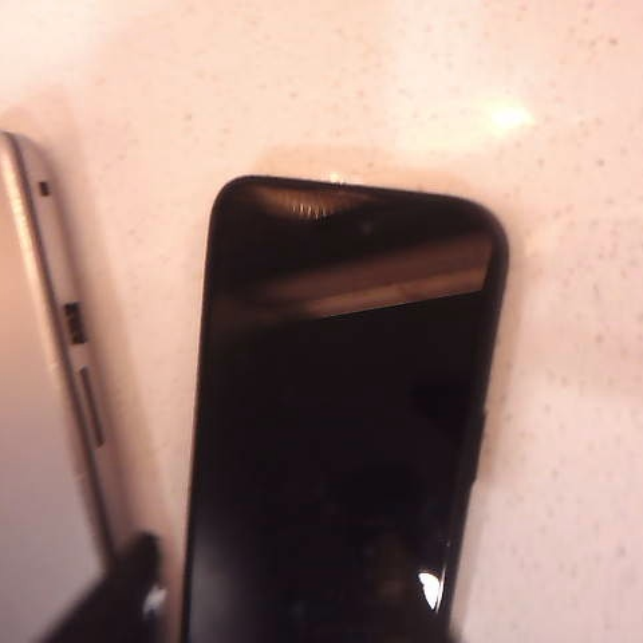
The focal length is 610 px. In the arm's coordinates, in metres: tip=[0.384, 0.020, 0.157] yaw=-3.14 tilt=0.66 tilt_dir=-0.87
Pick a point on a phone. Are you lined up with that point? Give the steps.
Phone: pixel (339, 417)
Going straight down, the gripper lands at: (401, 461)
Gap right in the image ~ -0.017 m
Gap up in the image ~ 0.009 m
Image right, in the arm's axes = (cos(yaw), sin(yaw)) = (cos(-3.14), sin(-3.14)) = (-1.000, -0.002)
Image up, in the arm's axes = (-sin(yaw), cos(yaw)) = (0.002, -1.000)
Move = gap right * image right + gap up * image up = -0.017 * (-1.000, -0.002) + 0.009 * (0.002, -1.000) = (0.017, -0.009) m
Goal = tip + move = (0.384, 0.020) + (0.017, -0.009) = (0.401, 0.011) m
Distance to move = sqrt(0.017**2 + (-0.009)**2) = 0.019 m
Lined up (within 0.02 m)? 0.019 < 0.02, so yes
